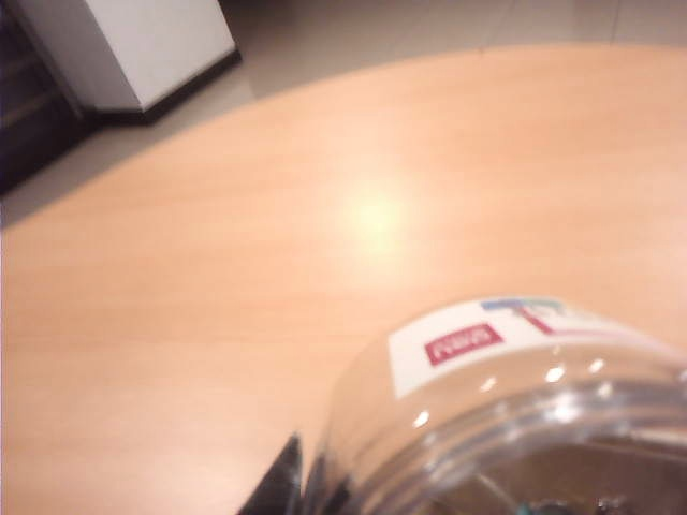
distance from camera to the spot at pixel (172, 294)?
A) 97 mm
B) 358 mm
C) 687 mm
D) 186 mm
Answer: B
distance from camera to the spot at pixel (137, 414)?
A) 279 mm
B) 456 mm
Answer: A
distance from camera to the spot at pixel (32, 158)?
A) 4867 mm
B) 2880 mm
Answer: B
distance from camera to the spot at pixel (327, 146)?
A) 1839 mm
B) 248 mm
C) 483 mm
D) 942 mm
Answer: C
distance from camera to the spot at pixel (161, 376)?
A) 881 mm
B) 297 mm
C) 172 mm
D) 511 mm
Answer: B
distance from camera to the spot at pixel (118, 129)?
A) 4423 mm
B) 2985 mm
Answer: B
